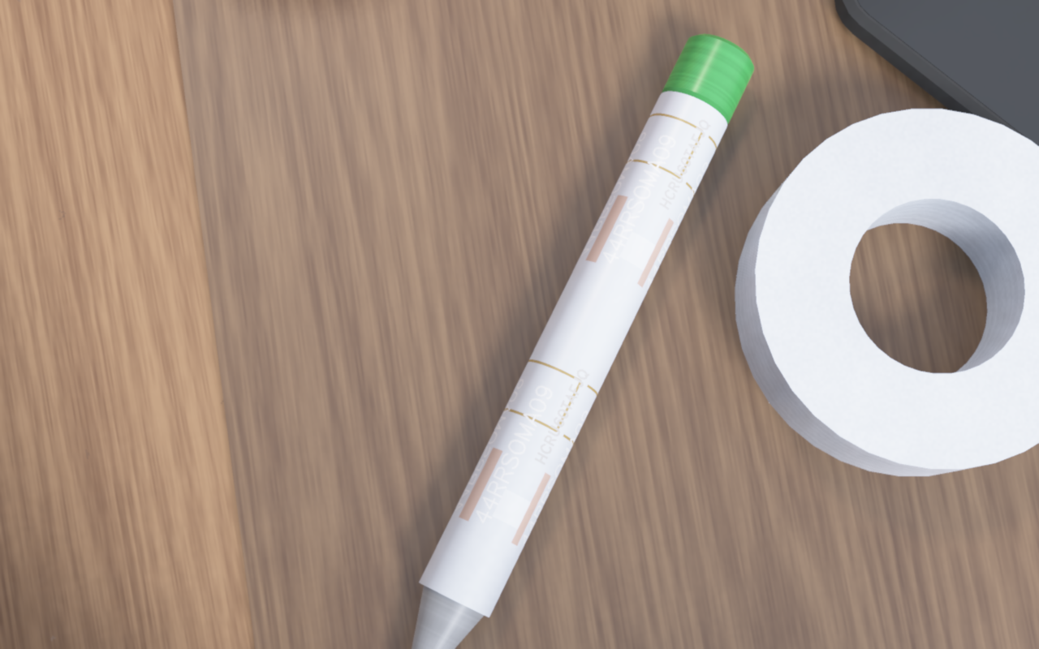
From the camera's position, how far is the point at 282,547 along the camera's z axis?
276mm

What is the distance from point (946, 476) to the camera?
0.28 meters

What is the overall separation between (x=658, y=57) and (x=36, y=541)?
148 millimetres

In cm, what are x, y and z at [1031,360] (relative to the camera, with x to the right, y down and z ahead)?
(9.1, 0.6, 26.9)

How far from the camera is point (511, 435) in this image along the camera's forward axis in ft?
0.88

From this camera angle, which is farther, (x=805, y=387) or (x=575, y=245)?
(x=575, y=245)

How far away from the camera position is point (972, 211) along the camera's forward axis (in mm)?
275

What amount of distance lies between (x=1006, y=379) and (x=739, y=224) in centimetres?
5.7

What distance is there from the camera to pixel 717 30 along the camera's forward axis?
29.6 cm

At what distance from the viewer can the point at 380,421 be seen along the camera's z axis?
28.0cm

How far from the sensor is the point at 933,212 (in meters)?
0.28

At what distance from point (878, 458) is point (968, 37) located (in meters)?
0.09

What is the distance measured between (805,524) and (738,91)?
0.269ft

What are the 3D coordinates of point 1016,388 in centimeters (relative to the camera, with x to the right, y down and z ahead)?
(8.8, 1.1, 26.8)

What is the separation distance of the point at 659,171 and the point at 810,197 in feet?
0.09

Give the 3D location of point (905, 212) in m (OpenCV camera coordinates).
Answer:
(0.072, -0.021, 0.283)

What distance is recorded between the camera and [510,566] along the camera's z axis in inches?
10.53

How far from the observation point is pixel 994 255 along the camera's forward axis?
281 millimetres
